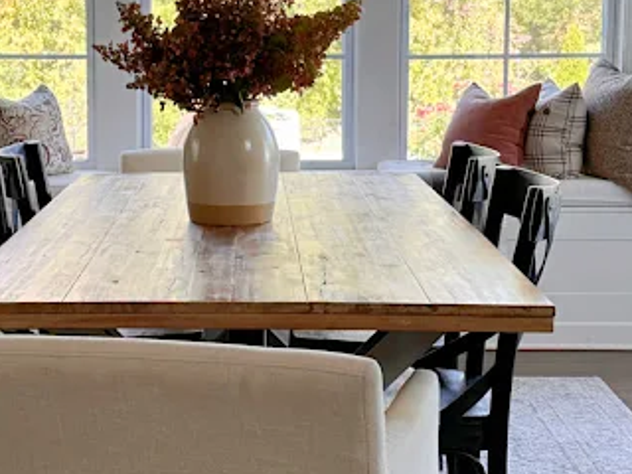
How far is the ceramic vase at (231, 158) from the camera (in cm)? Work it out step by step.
Edges: (230, 105), (230, 228)
Physical span: about 27.4 cm
Apparent span = 228 - 105 = 123 px
Focal length: about 1230 px
Depth = focal length * physical span / apparent span = 1230 * 27.4 / 123 = 274.0 cm
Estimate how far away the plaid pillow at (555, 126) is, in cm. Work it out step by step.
Edges: (572, 84), (564, 179)
Physical span: about 38.0 cm
Apparent span = sqrt((572 - 564)^2 + (179 - 84)^2) = 95 px
Depth = focal length * physical span / apparent span = 1230 * 38.0 / 95 = 492.0 cm
